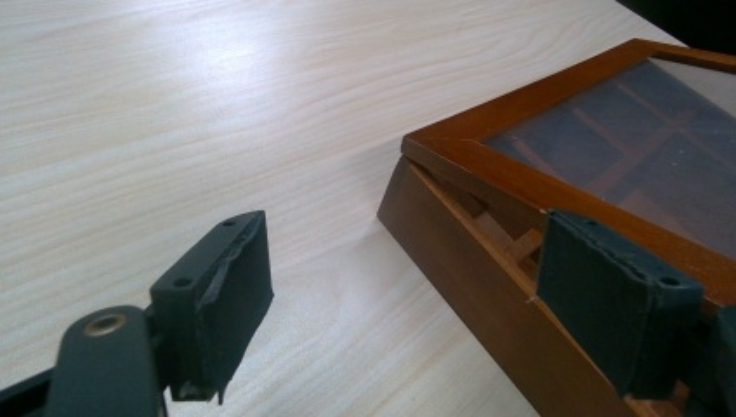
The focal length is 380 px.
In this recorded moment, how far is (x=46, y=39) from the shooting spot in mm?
246

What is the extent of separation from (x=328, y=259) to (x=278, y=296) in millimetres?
32

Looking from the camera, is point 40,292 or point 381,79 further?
point 381,79

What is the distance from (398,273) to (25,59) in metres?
0.26

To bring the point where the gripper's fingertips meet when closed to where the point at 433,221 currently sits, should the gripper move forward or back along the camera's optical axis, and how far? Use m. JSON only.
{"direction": "forward", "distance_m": 0.069}

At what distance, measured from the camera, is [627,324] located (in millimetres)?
67

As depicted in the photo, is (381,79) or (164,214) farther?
(381,79)

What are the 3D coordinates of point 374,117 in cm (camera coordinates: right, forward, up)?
(0.4, 27.0, 6.5)

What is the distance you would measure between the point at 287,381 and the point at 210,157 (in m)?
0.13

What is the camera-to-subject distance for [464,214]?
0.554 feet

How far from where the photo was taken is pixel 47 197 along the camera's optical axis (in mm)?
184

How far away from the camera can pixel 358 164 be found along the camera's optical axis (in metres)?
0.24

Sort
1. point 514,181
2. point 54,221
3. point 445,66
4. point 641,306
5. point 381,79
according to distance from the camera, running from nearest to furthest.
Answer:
point 641,306 < point 514,181 < point 54,221 < point 381,79 < point 445,66

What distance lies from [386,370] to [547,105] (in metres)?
0.17

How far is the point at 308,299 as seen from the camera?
183mm

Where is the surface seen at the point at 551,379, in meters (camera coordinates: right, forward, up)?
(0.078, 0.160, -0.073)

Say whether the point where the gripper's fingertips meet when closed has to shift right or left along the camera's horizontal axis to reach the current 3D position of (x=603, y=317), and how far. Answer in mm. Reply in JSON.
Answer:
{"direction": "right", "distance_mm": 36}

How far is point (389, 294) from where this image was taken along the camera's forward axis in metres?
0.19

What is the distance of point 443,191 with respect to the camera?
0.17m

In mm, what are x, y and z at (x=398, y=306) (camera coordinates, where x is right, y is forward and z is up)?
(15, 191, -49)

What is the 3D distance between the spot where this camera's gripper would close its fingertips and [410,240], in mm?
90

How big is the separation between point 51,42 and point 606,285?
330mm

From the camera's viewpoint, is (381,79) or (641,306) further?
(381,79)

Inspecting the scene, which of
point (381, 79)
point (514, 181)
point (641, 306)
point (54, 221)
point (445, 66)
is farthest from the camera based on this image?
point (445, 66)

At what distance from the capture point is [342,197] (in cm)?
22.2

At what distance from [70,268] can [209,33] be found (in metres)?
0.20

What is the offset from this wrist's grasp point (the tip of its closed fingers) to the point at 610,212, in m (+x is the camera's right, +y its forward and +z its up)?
(0.080, 0.025, 0.006)
